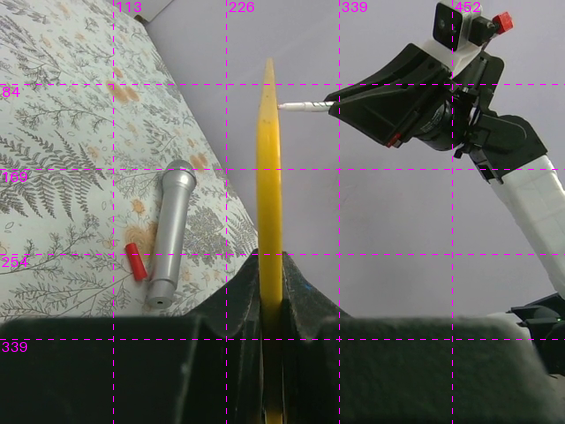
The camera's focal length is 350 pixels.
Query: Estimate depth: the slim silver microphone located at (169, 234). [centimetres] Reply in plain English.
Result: The camera sees the slim silver microphone located at (169, 234) at a depth of 41.2 cm.
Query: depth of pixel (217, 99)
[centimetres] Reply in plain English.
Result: In this image, the depth of pixel (217, 99) is roughly 77.4 cm.
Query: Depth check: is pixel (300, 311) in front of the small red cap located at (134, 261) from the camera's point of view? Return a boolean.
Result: true
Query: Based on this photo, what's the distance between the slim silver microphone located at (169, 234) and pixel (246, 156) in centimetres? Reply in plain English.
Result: Measured in 3D, the distance from the slim silver microphone located at (169, 234) to pixel (246, 156) is 39.6 cm.
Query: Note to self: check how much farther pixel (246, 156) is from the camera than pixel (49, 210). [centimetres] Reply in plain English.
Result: Pixel (246, 156) is farther from the camera than pixel (49, 210) by 45.9 cm.
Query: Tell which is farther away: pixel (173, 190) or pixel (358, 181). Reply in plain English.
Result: Of pixel (173, 190) and pixel (358, 181), the camera is farther from pixel (358, 181).
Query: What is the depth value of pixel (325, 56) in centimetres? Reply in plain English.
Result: The camera is separated from pixel (325, 56) by 71.7 cm.
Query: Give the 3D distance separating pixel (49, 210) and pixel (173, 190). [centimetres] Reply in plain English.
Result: Measured in 3D, the distance from pixel (49, 210) to pixel (173, 190) is 17.1 cm.
